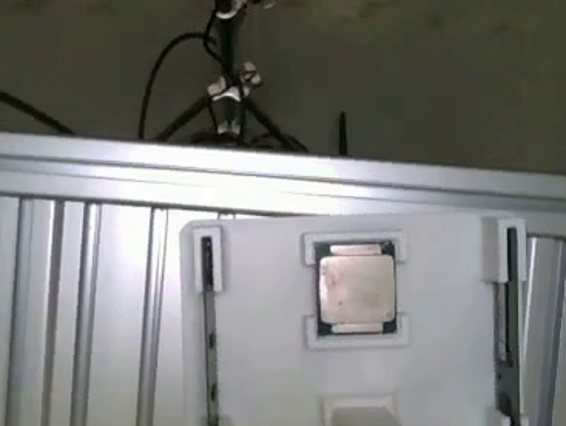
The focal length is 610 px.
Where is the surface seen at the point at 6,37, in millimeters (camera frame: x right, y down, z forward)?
(-552, -351, 1190)

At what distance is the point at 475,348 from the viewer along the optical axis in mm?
359

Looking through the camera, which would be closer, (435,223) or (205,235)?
(205,235)

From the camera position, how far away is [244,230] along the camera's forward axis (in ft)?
1.150

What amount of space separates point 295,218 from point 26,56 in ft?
3.391

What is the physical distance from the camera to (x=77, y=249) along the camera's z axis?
1.150 ft

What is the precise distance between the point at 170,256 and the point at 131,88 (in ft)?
3.016

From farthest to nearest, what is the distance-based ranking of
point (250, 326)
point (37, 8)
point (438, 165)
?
point (37, 8) → point (438, 165) → point (250, 326)

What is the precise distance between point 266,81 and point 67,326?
0.943m

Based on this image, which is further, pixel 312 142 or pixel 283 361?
pixel 312 142

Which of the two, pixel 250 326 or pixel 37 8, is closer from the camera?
pixel 250 326

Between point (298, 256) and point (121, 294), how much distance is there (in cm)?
10.7

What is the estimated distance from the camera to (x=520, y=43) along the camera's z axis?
1.278m

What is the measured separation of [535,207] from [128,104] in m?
0.965

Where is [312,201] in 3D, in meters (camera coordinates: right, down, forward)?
(0.017, -0.006, 0.361)

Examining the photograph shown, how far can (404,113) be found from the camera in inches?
48.85

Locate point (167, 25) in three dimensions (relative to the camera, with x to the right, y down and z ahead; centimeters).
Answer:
(-23.2, -37.4, 122.1)

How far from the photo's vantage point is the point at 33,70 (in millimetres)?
1188

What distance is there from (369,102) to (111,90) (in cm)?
51.2

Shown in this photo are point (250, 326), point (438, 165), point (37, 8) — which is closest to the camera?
point (250, 326)

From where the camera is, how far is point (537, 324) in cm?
37.1

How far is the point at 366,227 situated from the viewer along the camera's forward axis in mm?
355

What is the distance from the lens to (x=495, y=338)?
0.358 metres
